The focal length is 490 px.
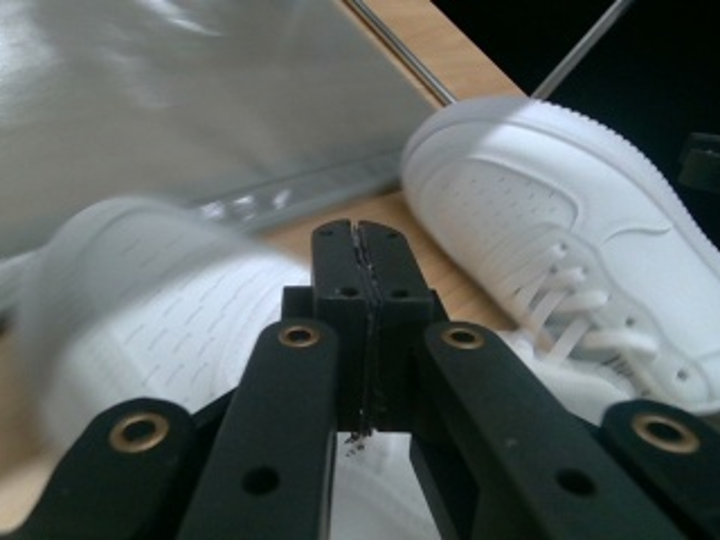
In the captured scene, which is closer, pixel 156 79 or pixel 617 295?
pixel 617 295

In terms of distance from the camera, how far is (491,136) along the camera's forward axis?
0.262m

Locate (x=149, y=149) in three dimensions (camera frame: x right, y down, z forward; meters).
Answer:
(-0.111, -0.064, 0.250)

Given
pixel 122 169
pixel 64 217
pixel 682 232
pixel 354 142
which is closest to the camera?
pixel 64 217

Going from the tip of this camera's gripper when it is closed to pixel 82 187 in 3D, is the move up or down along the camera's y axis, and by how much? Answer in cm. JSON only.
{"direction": "up", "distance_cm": 4.0}

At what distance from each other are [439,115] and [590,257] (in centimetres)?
11.2

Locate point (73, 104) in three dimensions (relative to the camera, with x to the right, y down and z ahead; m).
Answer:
(-0.149, -0.086, 0.242)

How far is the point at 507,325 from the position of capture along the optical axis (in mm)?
311

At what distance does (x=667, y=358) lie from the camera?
24.0cm

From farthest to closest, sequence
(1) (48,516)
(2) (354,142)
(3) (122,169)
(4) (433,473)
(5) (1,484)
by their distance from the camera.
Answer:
(2) (354,142), (3) (122,169), (5) (1,484), (4) (433,473), (1) (48,516)

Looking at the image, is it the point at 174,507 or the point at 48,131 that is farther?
the point at 48,131

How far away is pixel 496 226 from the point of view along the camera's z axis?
0.888 ft

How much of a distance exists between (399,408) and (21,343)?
0.479 feet

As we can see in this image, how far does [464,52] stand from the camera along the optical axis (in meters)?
0.530

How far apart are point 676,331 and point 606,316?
0.100 ft

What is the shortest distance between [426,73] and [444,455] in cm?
43.1

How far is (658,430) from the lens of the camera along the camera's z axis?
6.5cm

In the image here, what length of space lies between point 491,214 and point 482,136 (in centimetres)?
4.2

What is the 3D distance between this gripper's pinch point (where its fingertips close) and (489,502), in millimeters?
61

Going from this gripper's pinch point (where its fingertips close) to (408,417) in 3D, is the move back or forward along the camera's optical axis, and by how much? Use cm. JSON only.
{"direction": "back", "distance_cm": 2.2}

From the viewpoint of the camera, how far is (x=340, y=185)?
0.304 metres

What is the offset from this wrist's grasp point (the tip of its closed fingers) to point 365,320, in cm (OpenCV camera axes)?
(0.0, 0.7, -2.5)

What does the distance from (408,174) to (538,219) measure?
0.078 m

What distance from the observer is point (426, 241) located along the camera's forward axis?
31.9cm

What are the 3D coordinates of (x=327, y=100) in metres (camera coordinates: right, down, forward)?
(-0.024, -0.124, 0.354)

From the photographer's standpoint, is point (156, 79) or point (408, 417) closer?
point (408, 417)

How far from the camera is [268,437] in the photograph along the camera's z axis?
0.057m
